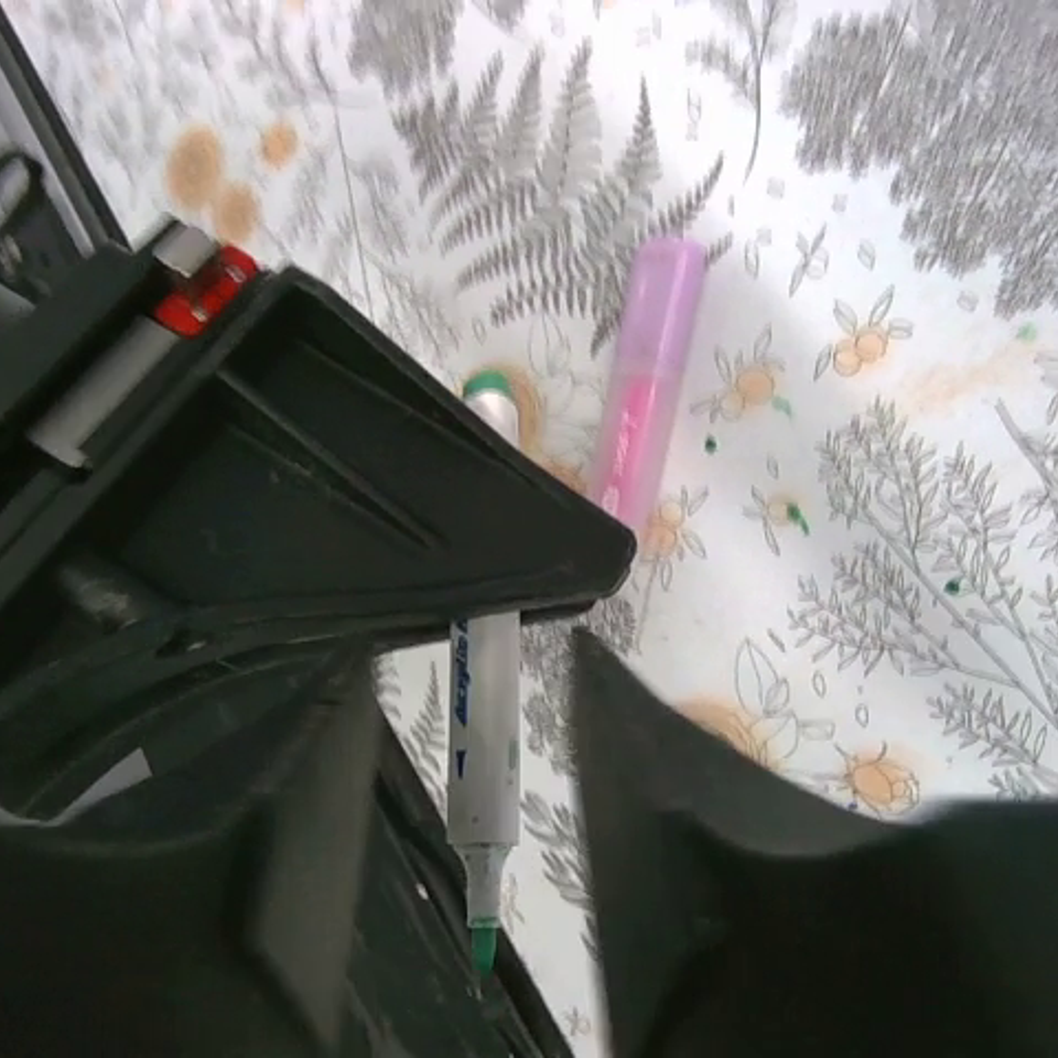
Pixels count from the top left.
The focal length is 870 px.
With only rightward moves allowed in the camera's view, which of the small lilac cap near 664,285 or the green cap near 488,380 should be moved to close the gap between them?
The green cap
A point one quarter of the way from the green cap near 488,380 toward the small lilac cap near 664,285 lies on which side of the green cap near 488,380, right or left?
Right
